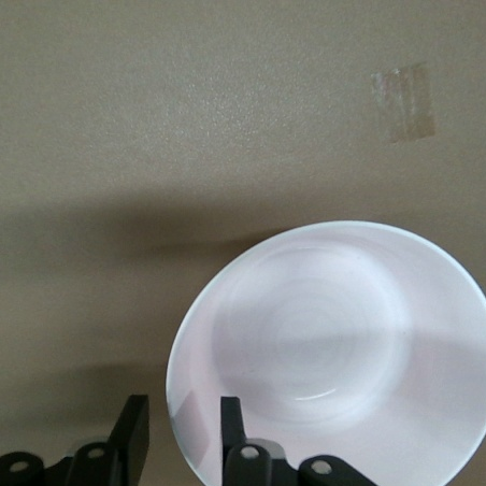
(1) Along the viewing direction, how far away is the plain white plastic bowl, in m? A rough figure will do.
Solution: 0.19 meters
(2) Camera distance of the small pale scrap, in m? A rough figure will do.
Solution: 0.17 meters
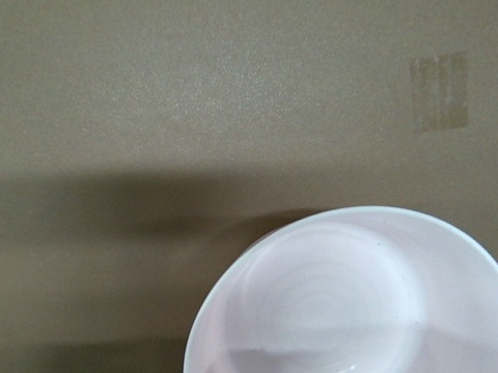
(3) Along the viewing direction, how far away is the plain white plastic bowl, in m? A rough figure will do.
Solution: 0.18 meters
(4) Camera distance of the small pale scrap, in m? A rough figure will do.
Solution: 0.16 meters
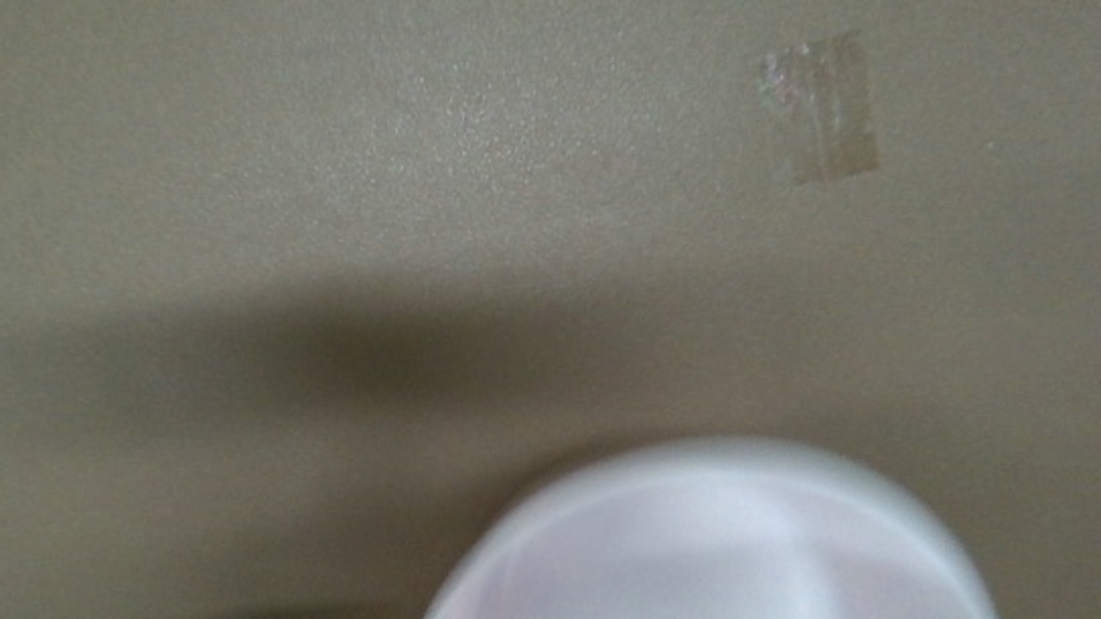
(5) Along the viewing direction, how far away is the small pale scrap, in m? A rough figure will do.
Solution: 0.17 meters
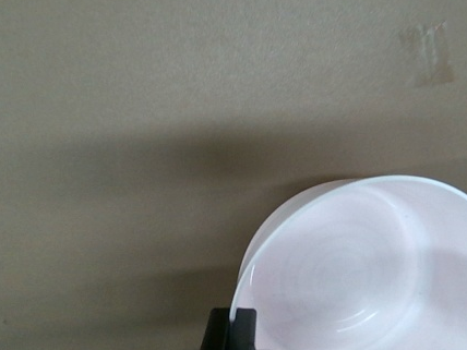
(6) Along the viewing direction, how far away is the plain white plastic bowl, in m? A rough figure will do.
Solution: 0.21 meters
